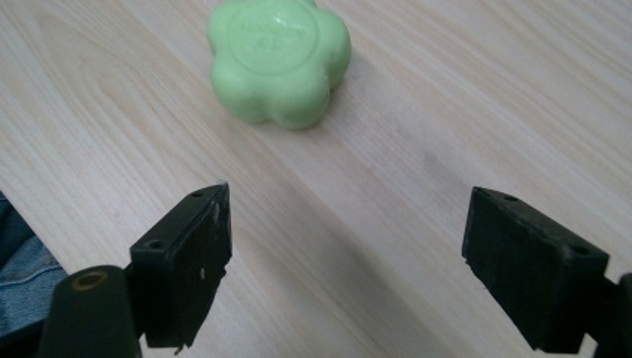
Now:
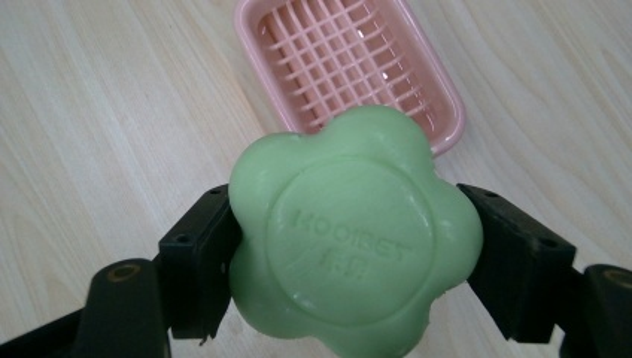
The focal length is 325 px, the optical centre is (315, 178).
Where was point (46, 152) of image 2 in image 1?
out of view
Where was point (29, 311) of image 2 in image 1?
[20, 47]
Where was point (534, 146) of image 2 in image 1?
out of view
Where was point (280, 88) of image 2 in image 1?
out of view
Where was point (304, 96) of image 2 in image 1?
out of view
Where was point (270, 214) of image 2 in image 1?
moved
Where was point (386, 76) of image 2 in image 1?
out of view
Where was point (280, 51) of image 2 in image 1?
out of view
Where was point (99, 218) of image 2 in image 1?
out of view
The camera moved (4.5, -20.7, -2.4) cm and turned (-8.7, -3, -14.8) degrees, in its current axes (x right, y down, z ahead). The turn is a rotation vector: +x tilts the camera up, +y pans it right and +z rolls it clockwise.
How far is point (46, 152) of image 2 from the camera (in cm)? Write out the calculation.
In image 1: out of view, so can't triangulate
Estimated depth ≈ 19.3 cm
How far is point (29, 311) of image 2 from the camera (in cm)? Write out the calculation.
In image 1: (20, 47)
Lens distortion: small
Without the rotation = (20, 47) rotated by (8.7, 3, 14.8) degrees = (75, -82)
Shift in y = -82 - 311 = -393 px
Pixels from centre = -82 - 178 = -260 px
Depth = (focal length · move down - pixels from centre · move ahead) / shift = (325 · (-20.7) - (-260) · (-2.4)) / (-393) = (-6727.5 - 624) / (-393) = -7351.5 / (-393) = 18.7 cm
